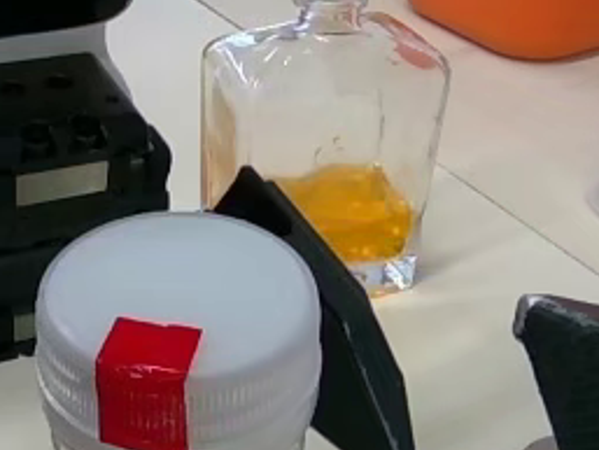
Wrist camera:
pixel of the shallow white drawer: Not in view
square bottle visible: Yes
